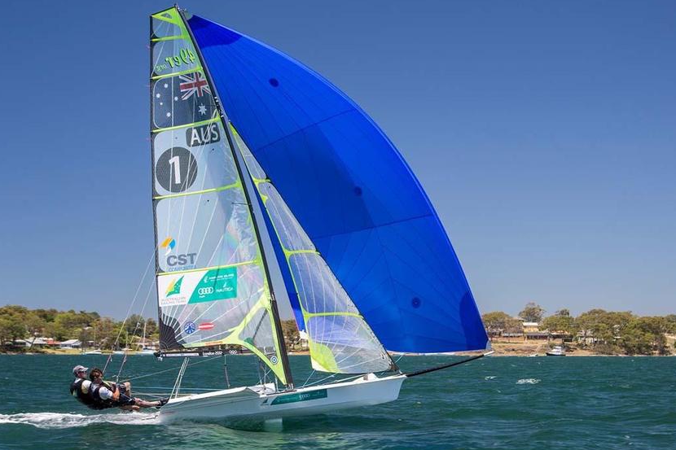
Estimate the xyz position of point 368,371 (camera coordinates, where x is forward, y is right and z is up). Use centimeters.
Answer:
(1662, 73, -355)

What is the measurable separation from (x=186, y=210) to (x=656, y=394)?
21220 millimetres

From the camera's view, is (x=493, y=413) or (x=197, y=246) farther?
(x=493, y=413)

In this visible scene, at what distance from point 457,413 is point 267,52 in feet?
39.0

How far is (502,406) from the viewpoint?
2294cm

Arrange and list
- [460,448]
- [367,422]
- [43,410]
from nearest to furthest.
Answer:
1. [460,448]
2. [367,422]
3. [43,410]

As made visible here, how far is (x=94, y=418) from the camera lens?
714 inches

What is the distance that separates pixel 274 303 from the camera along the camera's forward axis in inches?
658

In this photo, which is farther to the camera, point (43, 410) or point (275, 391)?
point (43, 410)

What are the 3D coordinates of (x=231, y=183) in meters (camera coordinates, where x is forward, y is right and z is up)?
(16.97, -2.66, 1.04)

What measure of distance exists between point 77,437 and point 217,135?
784 cm

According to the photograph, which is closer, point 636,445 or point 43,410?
point 636,445

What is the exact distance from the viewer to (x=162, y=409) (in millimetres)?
16229

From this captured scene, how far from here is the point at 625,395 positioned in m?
27.3

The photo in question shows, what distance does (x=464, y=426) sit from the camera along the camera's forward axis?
17923mm

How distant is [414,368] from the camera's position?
51735 millimetres

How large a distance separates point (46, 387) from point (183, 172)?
2028 centimetres

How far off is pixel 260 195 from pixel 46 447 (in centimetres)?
739

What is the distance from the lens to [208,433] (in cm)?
1537

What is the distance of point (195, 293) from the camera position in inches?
663

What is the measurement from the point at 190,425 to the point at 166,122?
7543 mm

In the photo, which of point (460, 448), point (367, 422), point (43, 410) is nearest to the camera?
point (460, 448)

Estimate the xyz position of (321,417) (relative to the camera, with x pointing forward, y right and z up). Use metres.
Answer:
(18.23, -0.45, -5.14)
